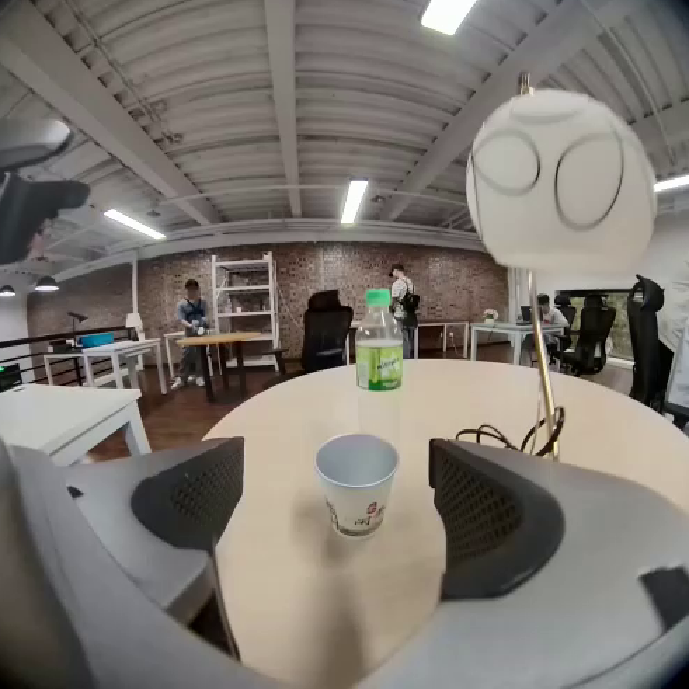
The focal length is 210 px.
Query: how long is the thing, the bottle
A. 40.6 inches
B. 4.7 inches
C. 19.8 inches
D. 9.6 inches
Result: B.
Query: will need to grip the bottle, how wide is it
A. 2.2 inches
B. 1.2 inches
Result: A.
